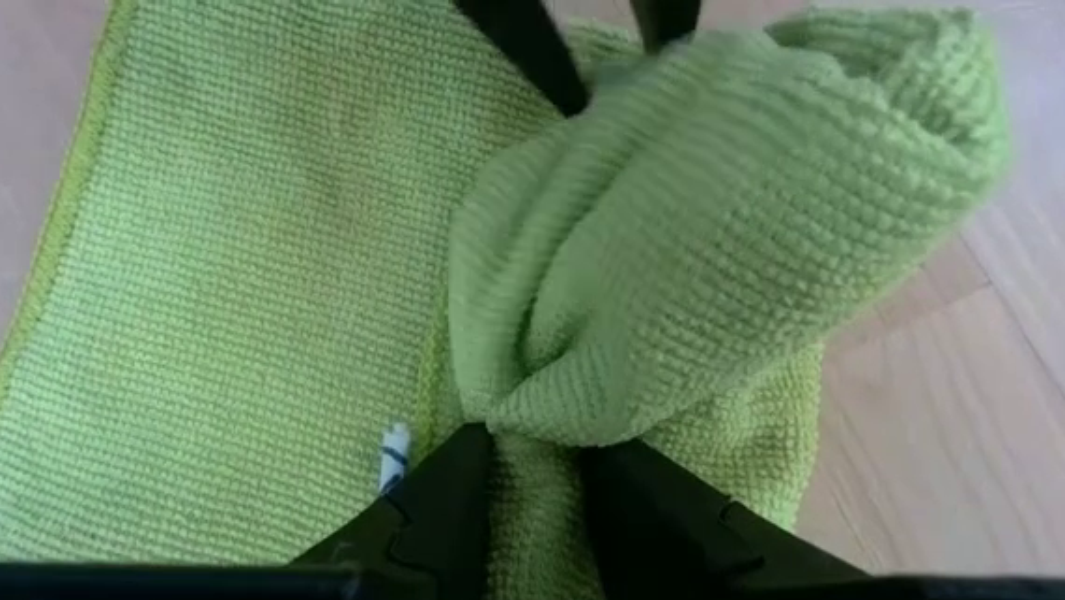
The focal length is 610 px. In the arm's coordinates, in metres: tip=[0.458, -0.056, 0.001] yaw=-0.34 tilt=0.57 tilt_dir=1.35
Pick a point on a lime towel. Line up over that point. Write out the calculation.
Lime towel: at (255, 281)
Where the gripper would land: (539, 448)
Error right in the image ~ -0.056 m
Error up in the image ~ 0.033 m
Image right, in the arm's axes = (cos(yaw), sin(yaw)) = (cos(-0.34), sin(-0.34)) = (0.943, -0.333)
Image up, in the arm's axes = (-sin(yaw), cos(yaw)) = (0.333, 0.943)
Move = error right * image right + error up * image up = -0.056 * (0.943, -0.333) + 0.033 * (0.333, 0.943) = (-0.042, 0.050) m
Goal = tip + move = (0.458, -0.056) + (-0.042, 0.050) = (0.416, -0.006) m
Distance to move = sqrt((-0.042)**2 + 0.050**2) = 0.065 m
Lined up before the move (within 0.02 m)? 0.065 >= 0.02, so no
